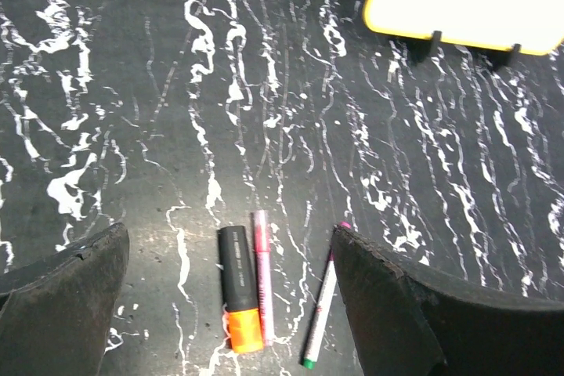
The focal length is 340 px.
approach-axis distance from fingertips to the pen at pixel column 316, row 334 (centimeters): 1.6
hand lateral shift for the pen at pixel column 316, row 334 (centimeters): right: 7.8
